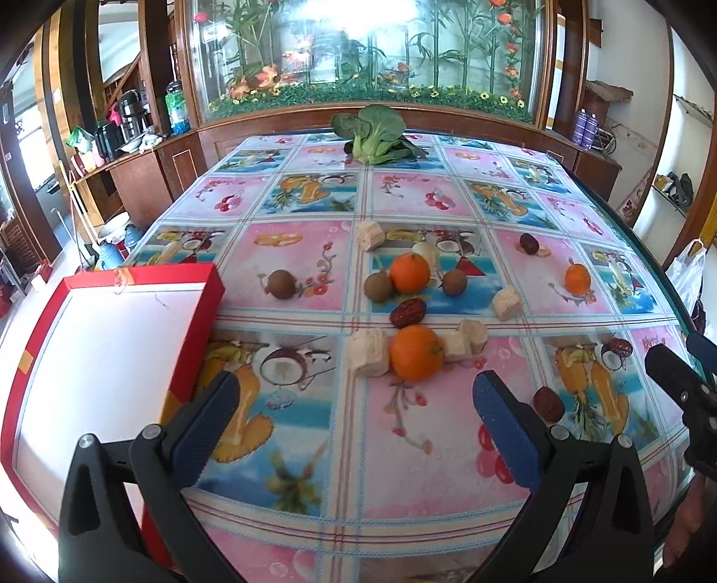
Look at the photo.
So is pixel (x=222, y=330) further from the camera than 10cm, would you say?

Yes.

If I drew a straight line from the long counter seen at (x=314, y=470) to pixel (x=217, y=347), how long would it be? A rough figure will do. Tell me briefly.

Roughly 12cm.

Length of the straight line joining the wrinkled dark red date seen at (x=407, y=312) and pixel (x=182, y=178)? A rough figure will do. Tell me briefly.

Looks like 147cm.

Find the depth of the long counter seen at (x=314, y=470). A rough figure will do. Tell me briefly.

Depth: 13cm.

How far off is the wrinkled dark red date seen at (x=407, y=312) from whoever took this picture? A rough figure will do. Tell me briefly.

Maybe 19cm.

Of pixel (x=217, y=347) and pixel (x=182, y=178), which has the smaller depth? Tell me briefly.

Pixel (x=217, y=347).

How far into the scene is pixel (x=468, y=329), counting from the camera? A rough figure will do. Tell me briefly.

About 18cm from the camera.

